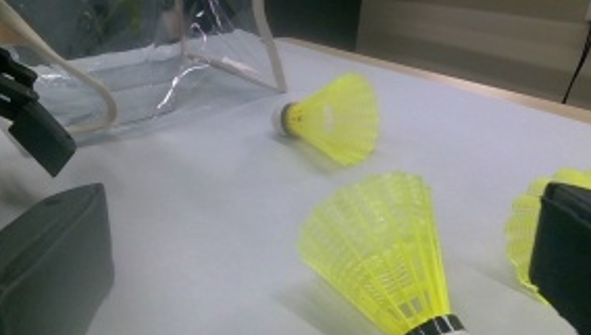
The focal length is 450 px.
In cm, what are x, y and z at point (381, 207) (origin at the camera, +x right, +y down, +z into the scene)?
(3.4, 1.6, 18.2)

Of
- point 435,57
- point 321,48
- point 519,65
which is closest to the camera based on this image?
point 321,48

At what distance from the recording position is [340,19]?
138.9 centimetres

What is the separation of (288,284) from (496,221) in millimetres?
133

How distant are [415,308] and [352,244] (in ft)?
0.108

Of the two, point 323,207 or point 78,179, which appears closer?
point 323,207

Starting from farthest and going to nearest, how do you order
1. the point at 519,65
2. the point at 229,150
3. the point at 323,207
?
the point at 519,65 → the point at 229,150 → the point at 323,207

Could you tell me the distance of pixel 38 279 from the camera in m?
0.064

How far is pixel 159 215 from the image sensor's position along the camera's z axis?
26.6 cm

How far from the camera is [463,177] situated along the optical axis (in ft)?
1.025

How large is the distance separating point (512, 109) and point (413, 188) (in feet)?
0.964

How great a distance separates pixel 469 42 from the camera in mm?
1500

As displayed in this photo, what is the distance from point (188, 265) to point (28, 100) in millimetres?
135

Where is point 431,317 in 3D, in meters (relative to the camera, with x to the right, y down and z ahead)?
(0.049, 0.054, 0.163)

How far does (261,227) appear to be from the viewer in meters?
0.256

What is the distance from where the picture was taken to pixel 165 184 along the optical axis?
0.299 metres

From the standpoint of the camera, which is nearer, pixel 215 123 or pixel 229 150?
pixel 229 150

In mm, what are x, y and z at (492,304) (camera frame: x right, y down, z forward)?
(89, 62, 207)

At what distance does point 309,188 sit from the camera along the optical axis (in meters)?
0.297

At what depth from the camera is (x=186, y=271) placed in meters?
0.222

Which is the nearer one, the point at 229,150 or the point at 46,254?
the point at 46,254

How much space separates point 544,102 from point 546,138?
184 millimetres

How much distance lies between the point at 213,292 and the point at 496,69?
4.874 ft
